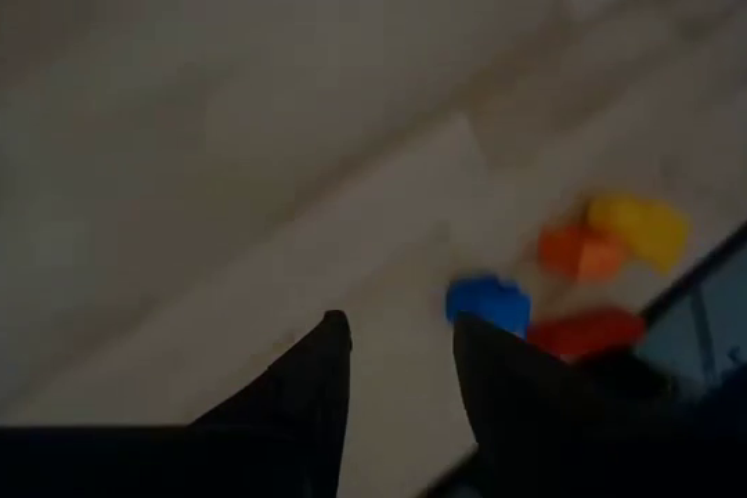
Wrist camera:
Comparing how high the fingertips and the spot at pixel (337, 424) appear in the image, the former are higher.
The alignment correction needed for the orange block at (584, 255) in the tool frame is 4.3 inches right and 1.1 inches down.
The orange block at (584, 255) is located 6.7 inches from the end effector's fingertips.
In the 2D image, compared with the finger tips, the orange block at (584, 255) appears higher.
